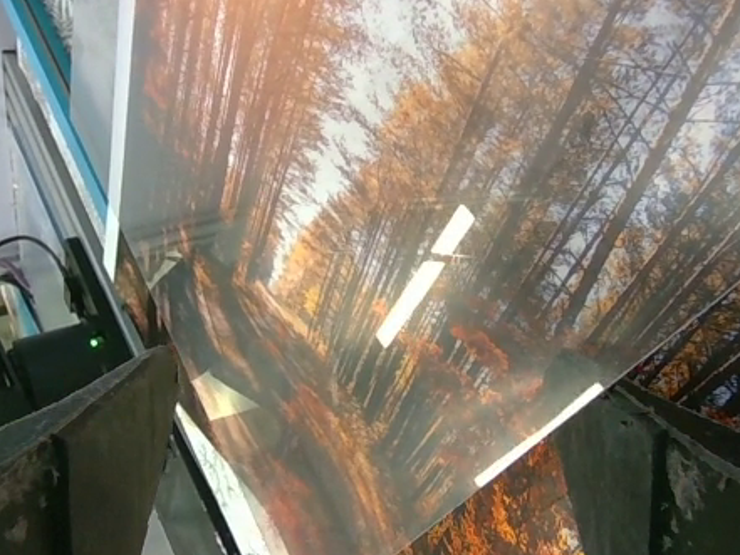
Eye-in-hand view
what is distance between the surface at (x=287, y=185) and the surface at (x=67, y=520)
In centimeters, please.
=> 13.3 cm.
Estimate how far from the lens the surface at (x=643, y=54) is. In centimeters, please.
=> 11.7 cm.
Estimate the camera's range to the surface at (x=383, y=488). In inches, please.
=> 8.8 in.
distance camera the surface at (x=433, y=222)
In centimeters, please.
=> 16.8 cm.
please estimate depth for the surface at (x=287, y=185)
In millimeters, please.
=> 210 mm.
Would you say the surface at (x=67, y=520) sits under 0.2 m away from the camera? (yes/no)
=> Yes.
